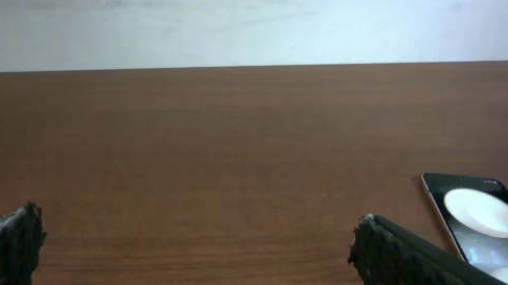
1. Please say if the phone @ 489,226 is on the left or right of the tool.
Right
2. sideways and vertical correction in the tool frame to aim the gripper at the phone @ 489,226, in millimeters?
245 mm right, then 145 mm down
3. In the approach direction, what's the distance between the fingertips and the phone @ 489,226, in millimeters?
Around 146 mm
